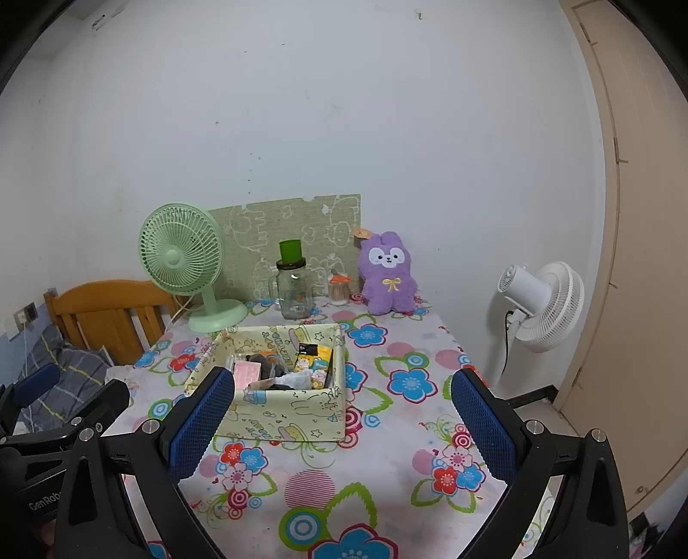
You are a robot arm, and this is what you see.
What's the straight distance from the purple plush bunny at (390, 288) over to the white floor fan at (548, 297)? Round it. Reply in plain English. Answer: The direct distance between the purple plush bunny at (390, 288) and the white floor fan at (548, 297) works out to 0.48 m.
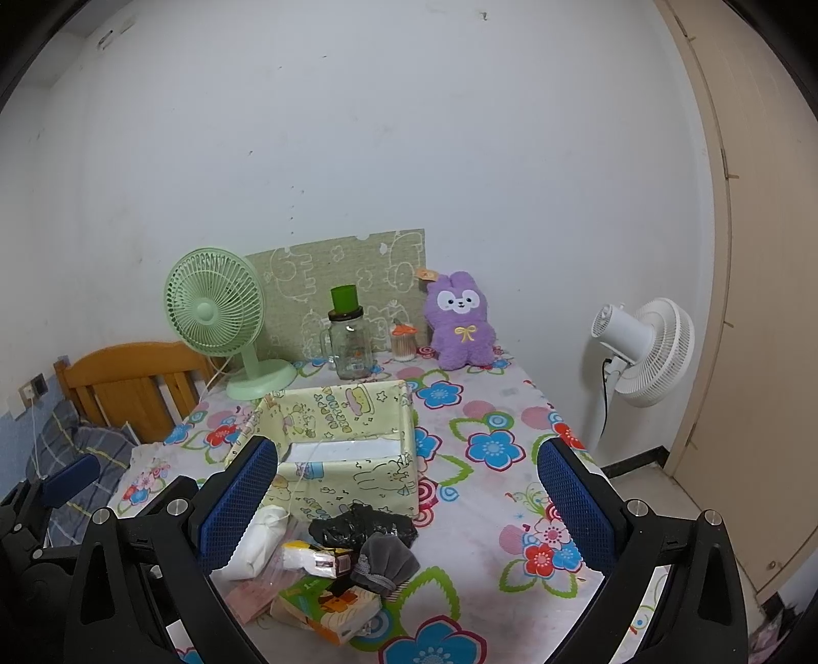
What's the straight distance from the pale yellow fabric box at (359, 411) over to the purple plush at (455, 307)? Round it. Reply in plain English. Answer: The direct distance between the pale yellow fabric box at (359, 411) and the purple plush at (455, 307) works out to 0.33 m.
